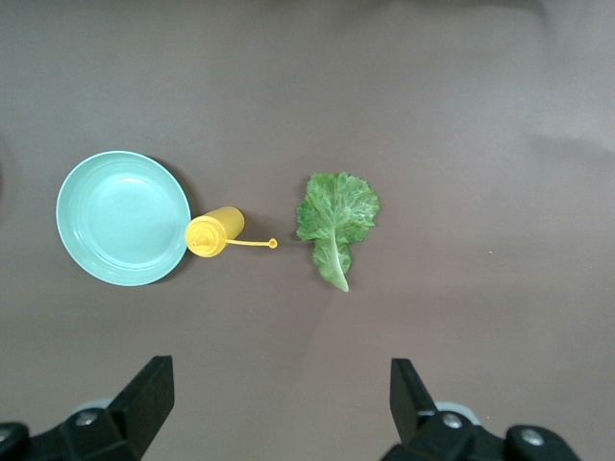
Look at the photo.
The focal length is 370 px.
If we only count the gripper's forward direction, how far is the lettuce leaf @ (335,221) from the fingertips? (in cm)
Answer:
The lettuce leaf @ (335,221): 38.1 centimetres.
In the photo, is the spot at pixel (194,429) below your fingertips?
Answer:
Yes.
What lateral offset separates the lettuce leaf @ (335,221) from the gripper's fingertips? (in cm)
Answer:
Something like 5.2 centimetres right.
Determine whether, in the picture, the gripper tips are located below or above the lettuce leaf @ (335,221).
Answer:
The gripper tips appear below the lettuce leaf @ (335,221) in the picture.
